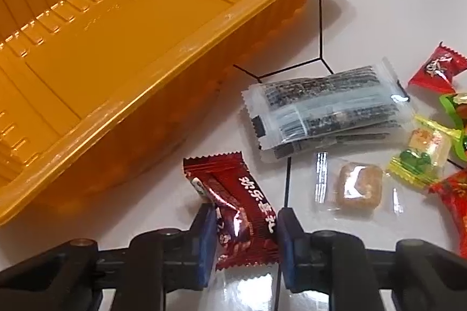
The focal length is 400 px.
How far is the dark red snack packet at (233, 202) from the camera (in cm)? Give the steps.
Real size ≈ 4.8 cm
Edges: (217, 154), (254, 264)
Size in the image = √((254 − 217)² + (264 − 154)²) = 116 px
Depth = focal length × real size ÷ size in the image = 400 × 4.8 ÷ 116 = 16.6 cm
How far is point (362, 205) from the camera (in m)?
0.186
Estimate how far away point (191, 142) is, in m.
0.217
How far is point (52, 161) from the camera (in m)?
0.129
